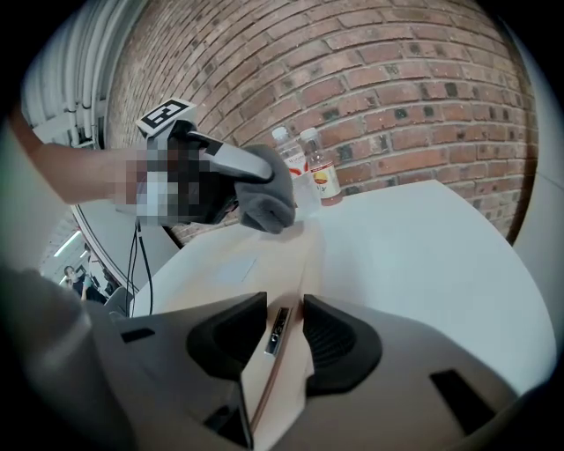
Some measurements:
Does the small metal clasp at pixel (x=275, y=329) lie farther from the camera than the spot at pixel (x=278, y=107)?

no

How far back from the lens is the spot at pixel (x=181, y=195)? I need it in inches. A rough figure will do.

It's about 5 in away.

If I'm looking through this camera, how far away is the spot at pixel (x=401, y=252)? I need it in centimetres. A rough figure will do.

Close to 15 cm.

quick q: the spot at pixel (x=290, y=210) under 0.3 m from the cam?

yes

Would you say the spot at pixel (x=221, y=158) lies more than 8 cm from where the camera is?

yes

